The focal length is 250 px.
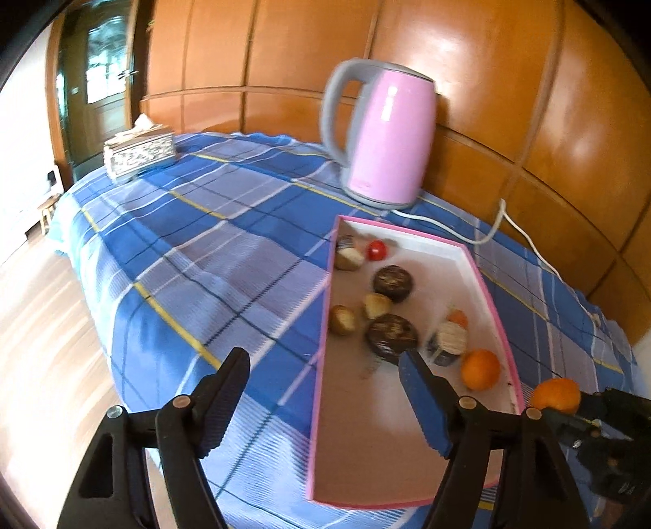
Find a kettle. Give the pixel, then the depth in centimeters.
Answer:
(387, 134), 31.1 centimeters

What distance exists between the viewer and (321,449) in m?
0.14

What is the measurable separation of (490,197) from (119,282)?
0.67 meters

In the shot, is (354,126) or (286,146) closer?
(354,126)

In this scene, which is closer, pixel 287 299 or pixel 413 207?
pixel 287 299

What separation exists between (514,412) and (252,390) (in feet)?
0.76

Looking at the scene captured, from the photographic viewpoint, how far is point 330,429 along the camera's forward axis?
6.11 inches

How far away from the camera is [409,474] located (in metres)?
0.13

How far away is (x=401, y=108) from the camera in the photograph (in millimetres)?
281

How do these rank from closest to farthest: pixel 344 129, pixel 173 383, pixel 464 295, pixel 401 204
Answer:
pixel 173 383 → pixel 464 295 → pixel 401 204 → pixel 344 129

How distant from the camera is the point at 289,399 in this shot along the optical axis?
0.548 ft

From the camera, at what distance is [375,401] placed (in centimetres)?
17.5

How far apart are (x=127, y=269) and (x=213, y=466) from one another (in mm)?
231

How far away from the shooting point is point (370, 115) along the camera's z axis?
30.1 centimetres

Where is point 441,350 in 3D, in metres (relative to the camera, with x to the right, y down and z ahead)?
(0.100, 0.056, 0.190)

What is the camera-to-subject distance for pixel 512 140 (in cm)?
33.7

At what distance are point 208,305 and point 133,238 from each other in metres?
0.18

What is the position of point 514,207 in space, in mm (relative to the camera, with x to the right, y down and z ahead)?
(421, -168, 411)
